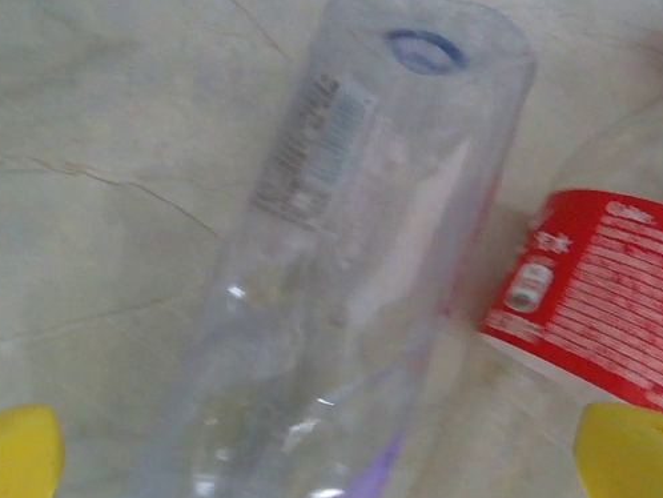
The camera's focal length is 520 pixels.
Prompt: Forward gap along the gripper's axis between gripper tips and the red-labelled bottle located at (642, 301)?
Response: 31 millimeters along the approach axis.

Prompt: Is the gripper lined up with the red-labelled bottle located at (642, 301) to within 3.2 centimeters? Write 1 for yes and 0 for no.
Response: 0

